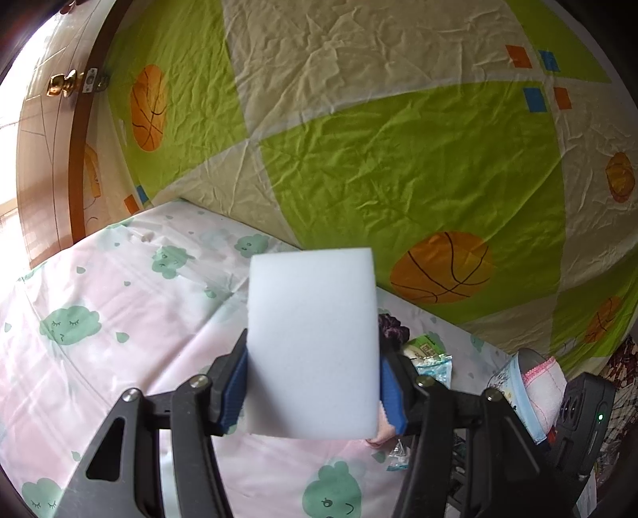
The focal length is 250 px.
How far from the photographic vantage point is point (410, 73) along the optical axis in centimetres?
19.2

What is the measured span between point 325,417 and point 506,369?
1.083 feet

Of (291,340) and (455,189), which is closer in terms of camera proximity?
(291,340)

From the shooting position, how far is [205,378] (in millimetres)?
78

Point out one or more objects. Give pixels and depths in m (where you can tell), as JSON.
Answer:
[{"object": "pink cloud-print table cover", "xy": [119, 318], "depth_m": 0.163}, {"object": "white foam sponge", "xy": [313, 342], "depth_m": 0.097}, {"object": "wooden door", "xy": [43, 159]}]

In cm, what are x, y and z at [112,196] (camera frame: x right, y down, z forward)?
(-47.7, -18.2, 41.8)

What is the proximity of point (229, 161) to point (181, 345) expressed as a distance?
0.250 m

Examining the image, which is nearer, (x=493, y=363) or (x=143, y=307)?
(x=143, y=307)

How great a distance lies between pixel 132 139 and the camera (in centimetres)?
33.3

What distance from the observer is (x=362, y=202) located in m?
0.288

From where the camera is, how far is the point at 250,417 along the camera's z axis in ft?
0.302

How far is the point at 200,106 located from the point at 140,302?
278 mm

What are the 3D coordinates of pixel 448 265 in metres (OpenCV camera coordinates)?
(0.189, -0.010, 0.301)

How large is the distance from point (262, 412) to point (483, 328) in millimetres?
442

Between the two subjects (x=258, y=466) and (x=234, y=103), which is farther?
(x=234, y=103)

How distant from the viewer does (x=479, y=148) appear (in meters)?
0.212

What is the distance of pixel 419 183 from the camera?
25.6 centimetres

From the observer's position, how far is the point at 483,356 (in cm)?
33.3
